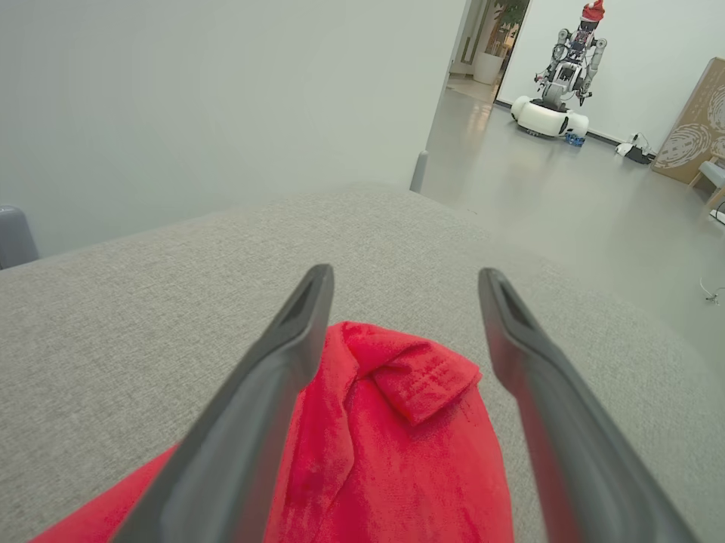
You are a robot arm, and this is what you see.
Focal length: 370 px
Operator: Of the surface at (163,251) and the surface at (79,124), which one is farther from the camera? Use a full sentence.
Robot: When the surface at (79,124) and the surface at (163,251) are compared by camera distance, the farther is the surface at (79,124).
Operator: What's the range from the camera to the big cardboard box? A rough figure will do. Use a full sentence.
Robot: From where the picture was taken, the big cardboard box is about 241 cm away.
